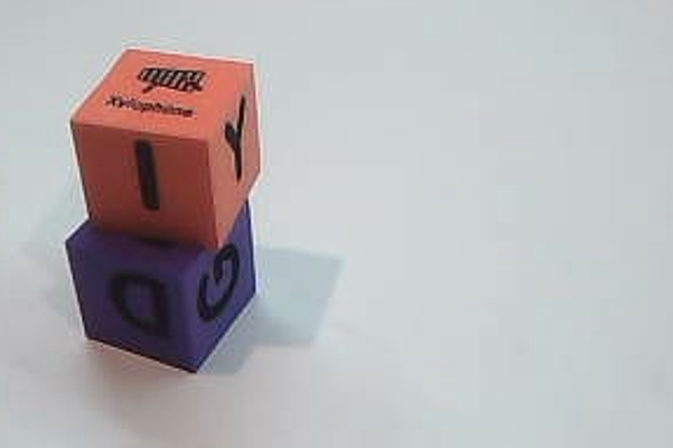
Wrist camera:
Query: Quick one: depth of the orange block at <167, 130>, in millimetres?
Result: 361 millimetres, roughly.
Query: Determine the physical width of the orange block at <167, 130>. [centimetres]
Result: Somewhere near 7.1 centimetres.
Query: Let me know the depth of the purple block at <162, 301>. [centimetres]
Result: Looks like 38.5 centimetres.
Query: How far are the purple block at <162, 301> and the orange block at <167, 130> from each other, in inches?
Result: roughly 2.6 inches
